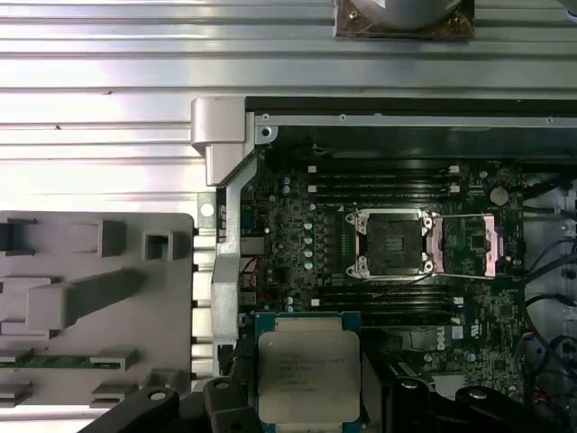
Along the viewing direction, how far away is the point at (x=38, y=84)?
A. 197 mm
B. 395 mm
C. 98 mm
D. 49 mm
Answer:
B
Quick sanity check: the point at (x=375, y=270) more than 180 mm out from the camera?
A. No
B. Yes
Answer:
B
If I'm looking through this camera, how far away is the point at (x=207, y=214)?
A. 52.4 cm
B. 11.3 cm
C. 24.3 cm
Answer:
C
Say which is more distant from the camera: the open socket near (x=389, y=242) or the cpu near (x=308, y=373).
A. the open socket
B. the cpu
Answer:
A
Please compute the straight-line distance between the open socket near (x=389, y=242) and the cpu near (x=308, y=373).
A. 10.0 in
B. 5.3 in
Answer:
A
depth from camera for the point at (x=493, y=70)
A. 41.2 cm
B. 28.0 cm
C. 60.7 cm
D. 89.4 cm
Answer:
A
